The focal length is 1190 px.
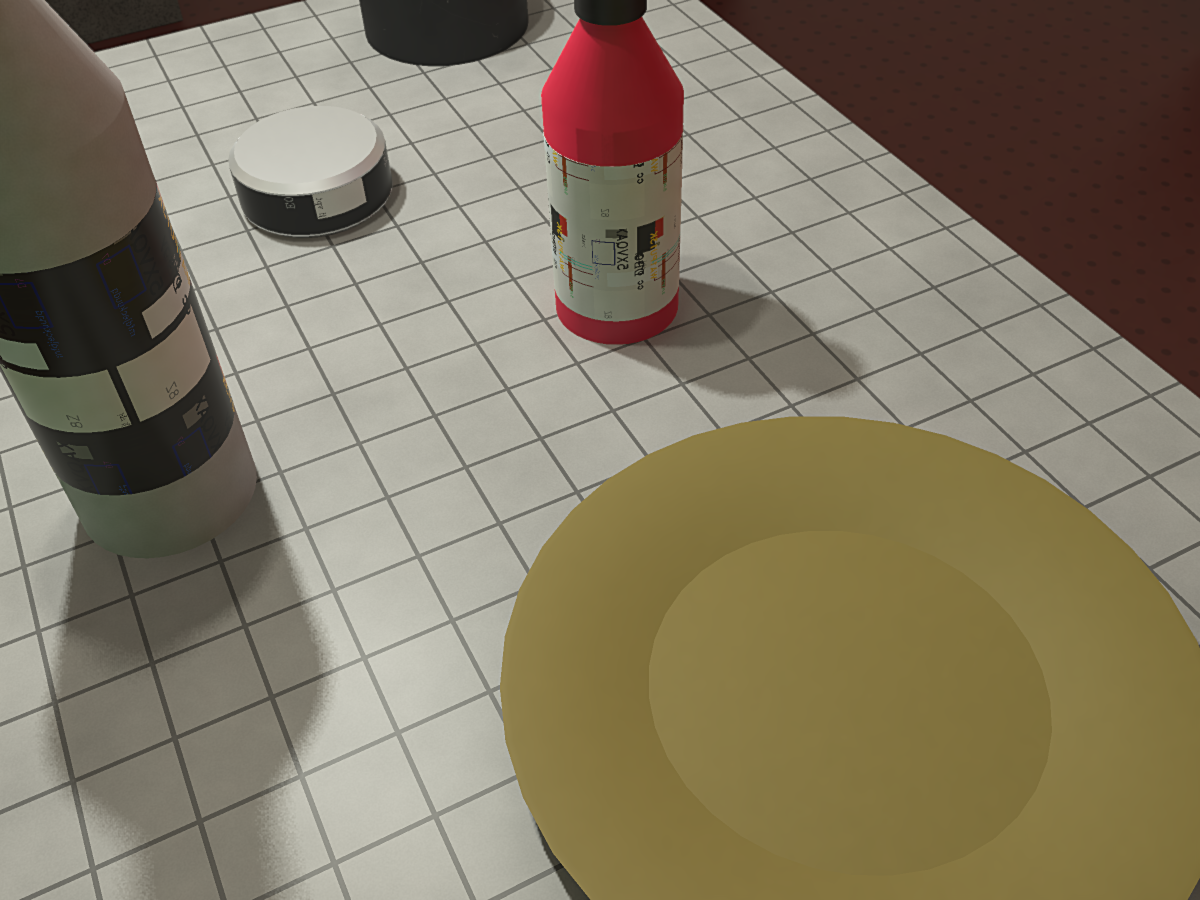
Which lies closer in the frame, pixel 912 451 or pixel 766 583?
pixel 766 583

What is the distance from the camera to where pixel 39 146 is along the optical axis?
0.367 meters

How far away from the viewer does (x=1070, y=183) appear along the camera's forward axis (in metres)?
2.156

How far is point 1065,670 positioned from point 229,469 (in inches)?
13.37

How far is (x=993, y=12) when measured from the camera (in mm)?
2602

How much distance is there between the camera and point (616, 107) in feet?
1.621

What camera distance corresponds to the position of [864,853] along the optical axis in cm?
39.9

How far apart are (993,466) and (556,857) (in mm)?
246

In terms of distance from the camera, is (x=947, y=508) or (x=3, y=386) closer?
(x=947, y=508)

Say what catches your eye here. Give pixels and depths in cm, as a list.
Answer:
- plate (851, 680): 44.5 cm

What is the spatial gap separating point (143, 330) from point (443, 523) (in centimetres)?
14.6

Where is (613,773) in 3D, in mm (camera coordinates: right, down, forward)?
(5, 112, 414)

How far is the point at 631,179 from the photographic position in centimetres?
51.5

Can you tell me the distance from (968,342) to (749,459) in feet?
0.473

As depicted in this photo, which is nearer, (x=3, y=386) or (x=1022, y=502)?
(x=1022, y=502)

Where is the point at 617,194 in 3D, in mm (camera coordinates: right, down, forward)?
(8, -111, 520)

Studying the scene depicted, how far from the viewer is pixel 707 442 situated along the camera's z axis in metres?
0.513

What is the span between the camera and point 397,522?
0.509 m
